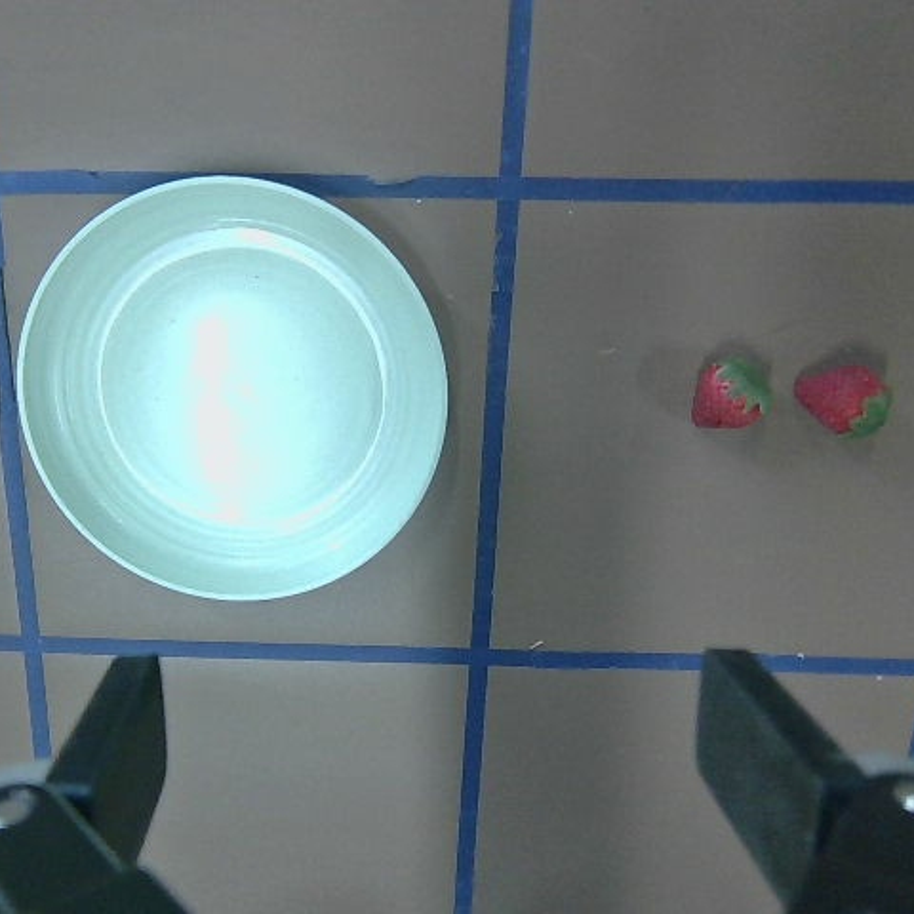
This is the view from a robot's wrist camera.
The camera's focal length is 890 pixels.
1. Would nudging the camera leftward bring the pale mint plate located at (233,376) closer to the middle of the view?
Yes.
2. In photo terms, if a rope tied to the pale mint plate located at (233,376) is pulled leftwards, does the pale mint plate located at (233,376) move toward the centre or away from the centre?
Away from the centre.
